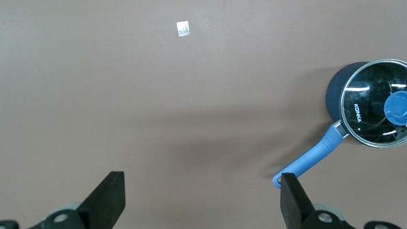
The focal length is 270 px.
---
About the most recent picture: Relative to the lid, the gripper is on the left.
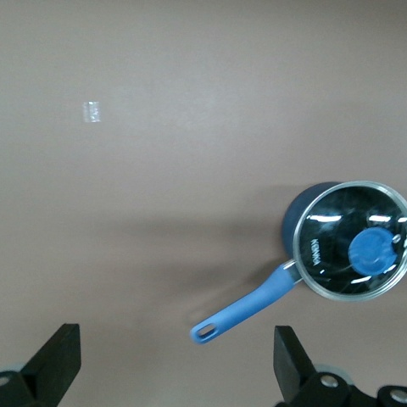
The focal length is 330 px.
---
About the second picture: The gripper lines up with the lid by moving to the right.
